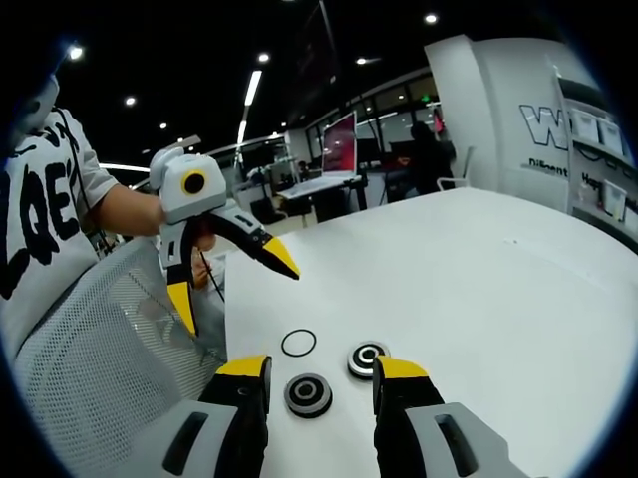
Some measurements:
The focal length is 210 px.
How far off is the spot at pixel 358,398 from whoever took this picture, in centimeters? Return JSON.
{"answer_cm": 15.8}
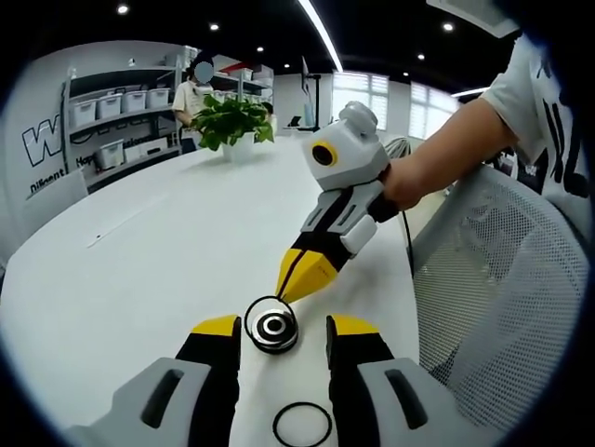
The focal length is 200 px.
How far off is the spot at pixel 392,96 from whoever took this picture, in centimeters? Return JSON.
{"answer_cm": 394.0}
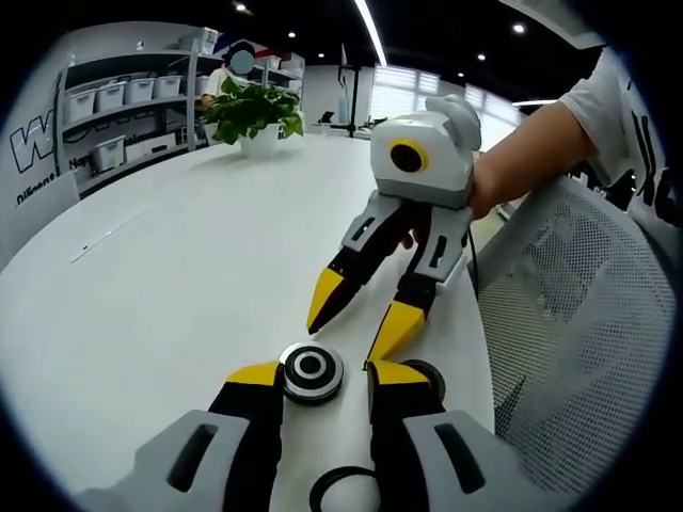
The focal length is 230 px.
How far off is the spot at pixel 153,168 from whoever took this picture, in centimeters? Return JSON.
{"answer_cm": 68.7}
